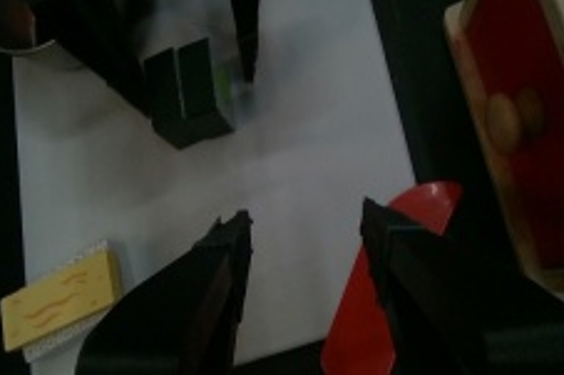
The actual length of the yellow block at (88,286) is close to eight centimetres.
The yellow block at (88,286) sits twenty-four centimetres from the camera.
